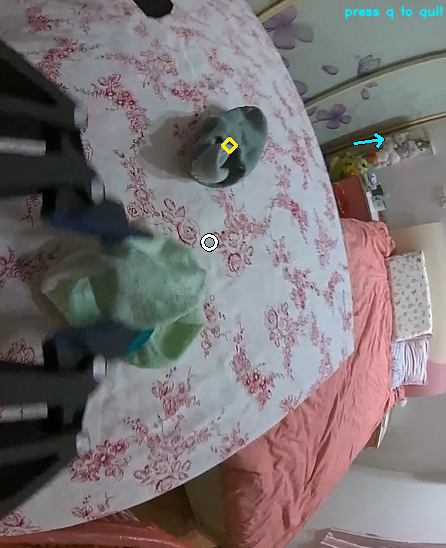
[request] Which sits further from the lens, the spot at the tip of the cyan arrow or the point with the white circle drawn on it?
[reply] spot at the tip of the cyan arrow
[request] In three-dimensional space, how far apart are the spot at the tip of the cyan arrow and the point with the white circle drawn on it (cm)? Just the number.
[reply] 231.9
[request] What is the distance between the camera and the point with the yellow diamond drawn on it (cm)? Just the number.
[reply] 15.2
